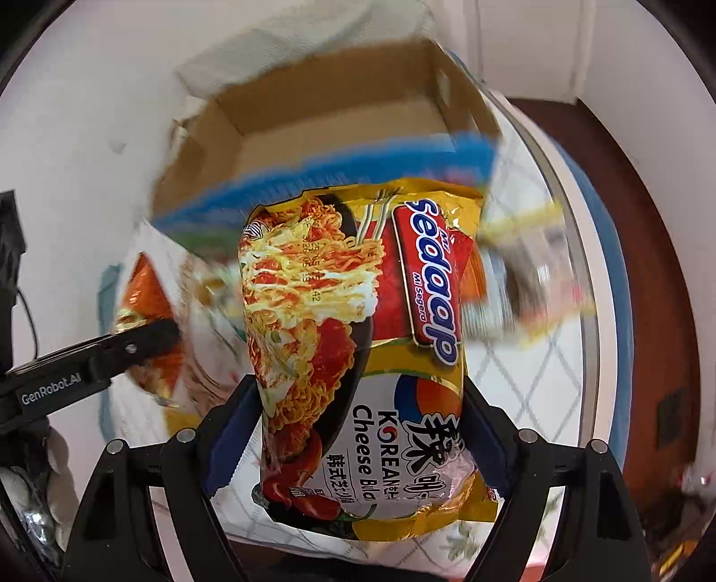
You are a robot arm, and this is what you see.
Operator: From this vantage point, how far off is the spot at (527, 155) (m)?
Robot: roughly 0.273m
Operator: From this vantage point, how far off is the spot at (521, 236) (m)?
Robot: roughly 0.217m
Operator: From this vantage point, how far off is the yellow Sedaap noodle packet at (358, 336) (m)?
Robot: roughly 0.091m
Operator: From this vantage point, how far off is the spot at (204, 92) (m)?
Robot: roughly 1.163m
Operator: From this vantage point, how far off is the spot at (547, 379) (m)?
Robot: roughly 0.214m
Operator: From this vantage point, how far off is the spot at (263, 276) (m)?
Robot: roughly 0.103m
